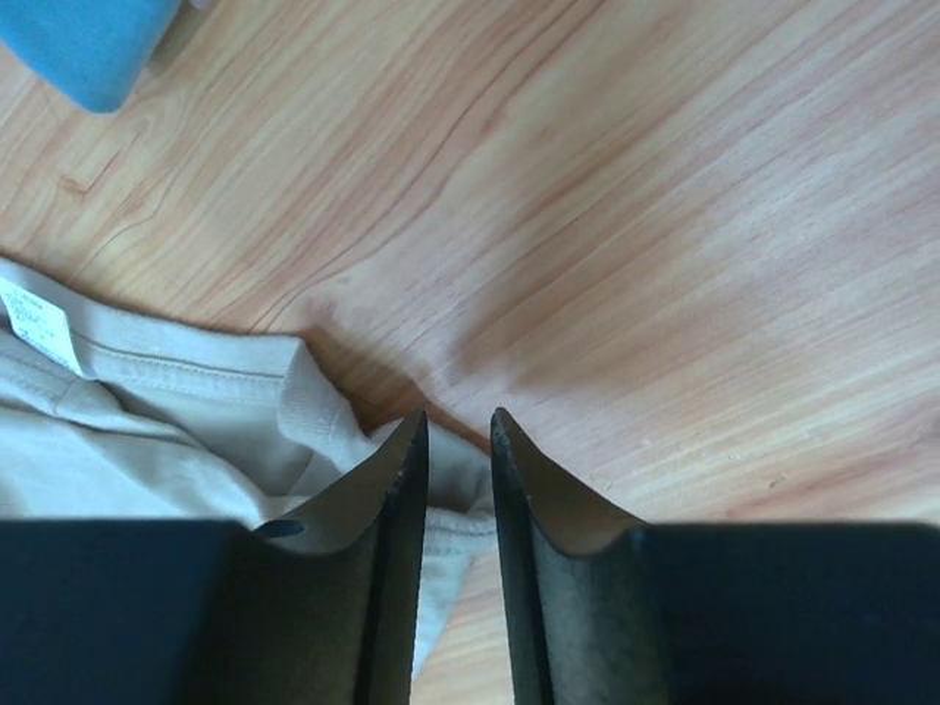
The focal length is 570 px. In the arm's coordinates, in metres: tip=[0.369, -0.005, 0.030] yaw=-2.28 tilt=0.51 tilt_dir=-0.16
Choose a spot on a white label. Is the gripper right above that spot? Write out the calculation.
White label: at (40, 323)
Where the gripper would land: (474, 399)
Error right in the image: about -0.139 m
Error up in the image: about 0.014 m
Image right, in the arm's axes = (cos(yaw), sin(yaw)) = (cos(-2.28), sin(-2.28)) = (-0.651, -0.759)
Image up, in the arm's axes = (-sin(yaw), cos(yaw)) = (0.759, -0.651)
Move = error right * image right + error up * image up = -0.139 * (-0.651, -0.759) + 0.014 * (0.759, -0.651) = (0.101, 0.096) m
Goal = tip + move = (0.369, -0.005) + (0.101, 0.096) = (0.470, 0.091) m
Distance to move = sqrt(0.101^2 + 0.096^2) = 0.139 m
Lined up (within 0.02 m)? 0.139 >= 0.02, so no
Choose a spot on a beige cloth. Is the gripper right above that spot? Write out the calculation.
Beige cloth: at (141, 417)
Where the gripper would land: (474, 399)
Error right in the image: about -0.113 m
Error up in the image: about -0.019 m
Image right, in the arm's axes = (cos(yaw), sin(yaw)) = (cos(-2.28), sin(-2.28)) = (-0.651, -0.759)
Image up, in the arm's axes = (-sin(yaw), cos(yaw)) = (0.759, -0.651)
Move = error right * image right + error up * image up = -0.113 * (-0.651, -0.759) + (-0.019) * (0.759, -0.651) = (0.059, 0.098) m
Goal = tip + move = (0.369, -0.005) + (0.059, 0.098) = (0.428, 0.093) m
Distance to move = sqrt(0.059^2 + 0.098^2) = 0.114 m
Lined up (within 0.02 m)? 0.114 >= 0.02, so no
